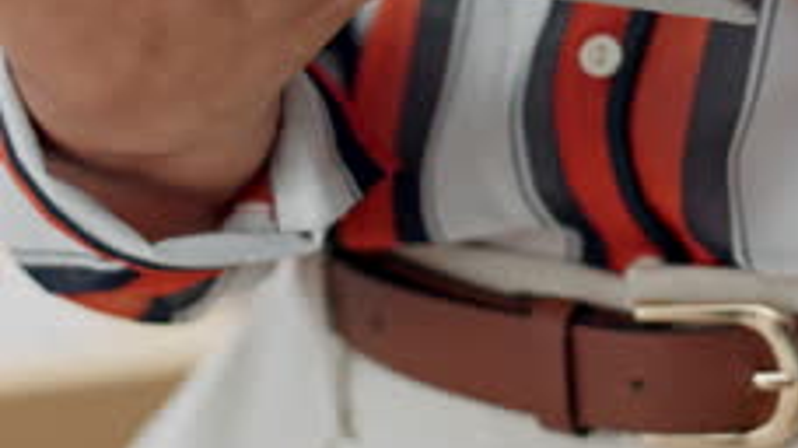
**Question:** wondering how long the belt loop is
1) 1.5 inches
2) 2.5 inches
**Answer:** 1)

**Question:** Tell me how far into the scene the belt loop sits, measured from the camera.
1) 197.8 inches
2) 19.5 inches
3) 42.2 inches
4) 91.4 inches
**Answer:** 3)

